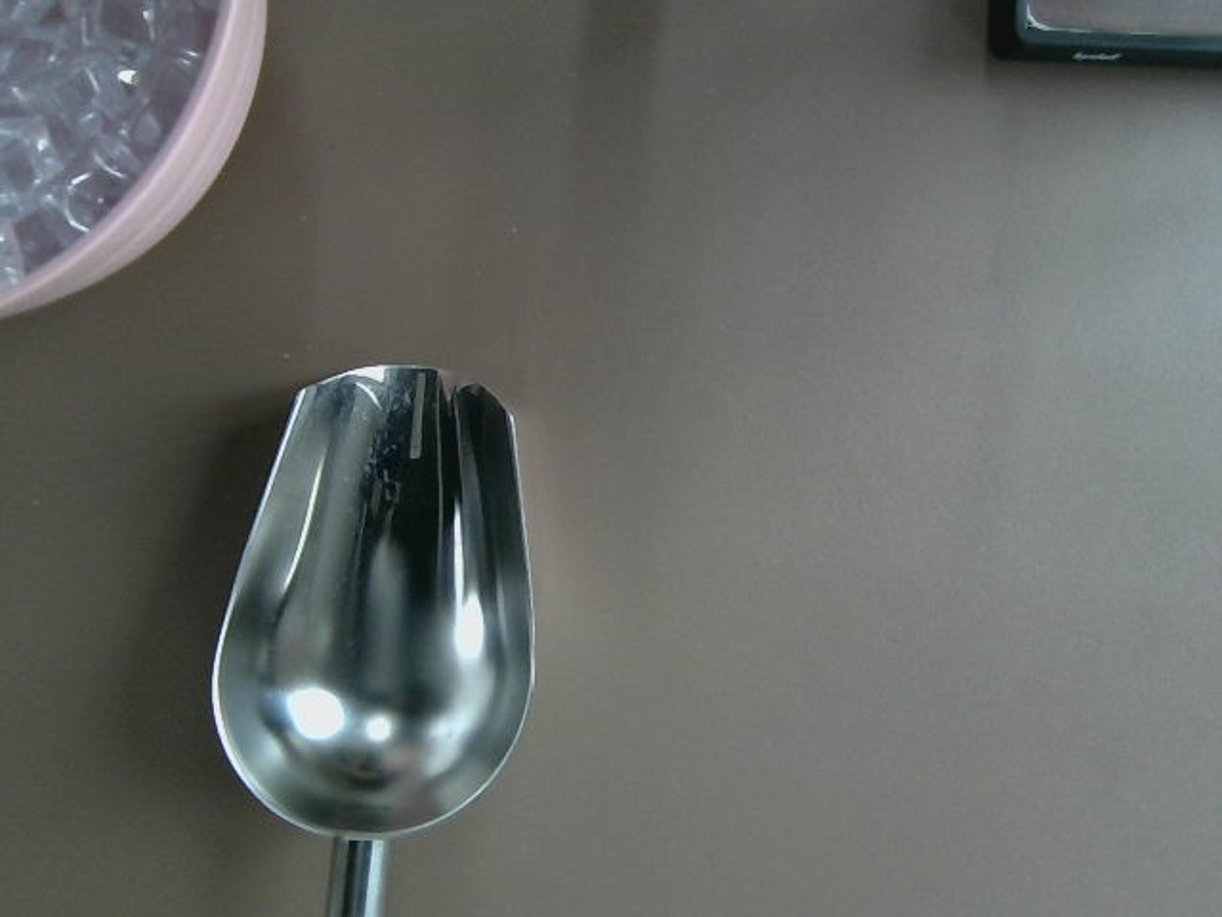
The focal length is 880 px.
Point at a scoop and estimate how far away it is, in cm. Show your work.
Location: (375, 667)
Opposite edges: (329, 833), (454, 376)
Apparent size = √((454 - 329)² + (833 - 376)²) = 474 px
Actual size ≈ 15.1 cm
Distance from the camera = focal length × actual size / apparent size = 880 × 15.1 / 474 = 28.0 cm
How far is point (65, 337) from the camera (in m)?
0.302
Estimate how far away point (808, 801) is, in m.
0.332
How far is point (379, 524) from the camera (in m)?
0.290
